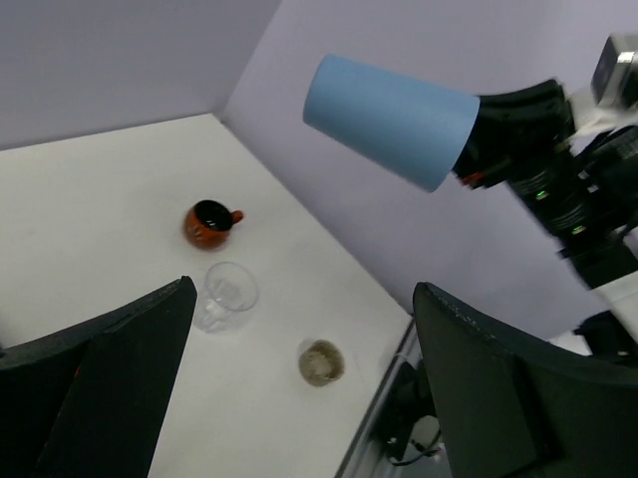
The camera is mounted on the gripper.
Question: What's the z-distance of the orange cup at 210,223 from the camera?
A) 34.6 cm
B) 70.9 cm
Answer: B

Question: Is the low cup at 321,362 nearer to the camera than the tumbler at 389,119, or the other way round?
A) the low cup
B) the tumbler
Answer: B

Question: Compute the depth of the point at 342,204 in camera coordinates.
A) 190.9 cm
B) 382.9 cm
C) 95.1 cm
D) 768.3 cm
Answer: C

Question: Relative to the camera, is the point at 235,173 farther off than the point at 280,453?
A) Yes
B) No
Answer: A

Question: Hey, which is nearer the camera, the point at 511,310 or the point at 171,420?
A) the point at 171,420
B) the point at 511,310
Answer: A

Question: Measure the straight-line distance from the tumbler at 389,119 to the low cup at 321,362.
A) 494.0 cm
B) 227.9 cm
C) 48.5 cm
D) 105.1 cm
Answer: C

